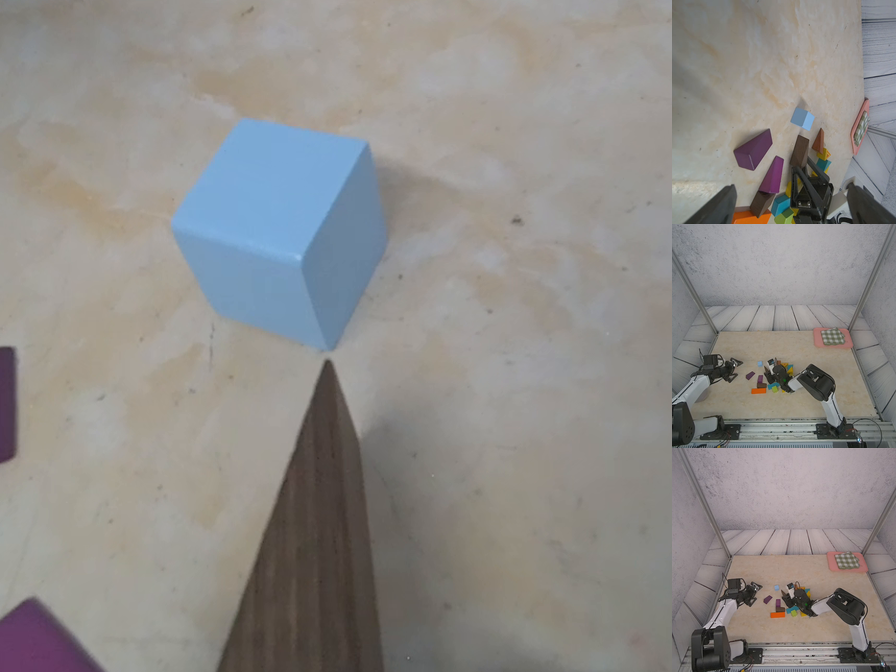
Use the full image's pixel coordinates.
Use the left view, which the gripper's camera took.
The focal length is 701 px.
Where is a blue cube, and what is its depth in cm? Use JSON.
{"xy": [281, 229], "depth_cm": 12.4}
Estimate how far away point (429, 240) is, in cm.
15.3
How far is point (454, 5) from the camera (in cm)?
19.5
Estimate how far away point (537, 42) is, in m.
0.18
